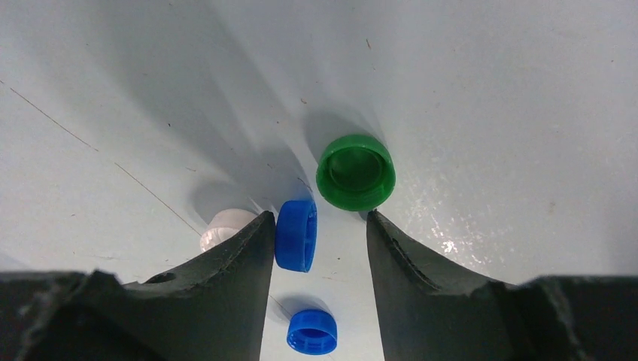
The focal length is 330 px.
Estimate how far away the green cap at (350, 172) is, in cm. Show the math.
True span ≈ 3.0 cm
Opposite edges: (317, 172), (394, 172)
Span in pixels = 394 - 317 = 77 px
Distance = focal length · true span / span in pixels = 330 · 3.0 / 77 = 12.9 cm
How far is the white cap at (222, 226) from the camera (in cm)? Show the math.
True span ≈ 2.6 cm
Opposite edges: (200, 244), (243, 210)
Span in pixels = √((243 - 200)² + (244 - 210)²) = 55 px
Distance = focal length · true span / span in pixels = 330 · 2.6 / 55 = 15.6 cm
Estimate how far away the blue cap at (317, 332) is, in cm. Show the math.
True span ≈ 2.9 cm
Opposite edges: (288, 332), (336, 332)
Span in pixels = 336 - 288 = 48 px
Distance = focal length · true span / span in pixels = 330 · 2.9 / 48 = 19.9 cm
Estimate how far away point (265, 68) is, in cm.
11.7
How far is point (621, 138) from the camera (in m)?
0.117
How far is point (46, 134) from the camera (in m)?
0.143
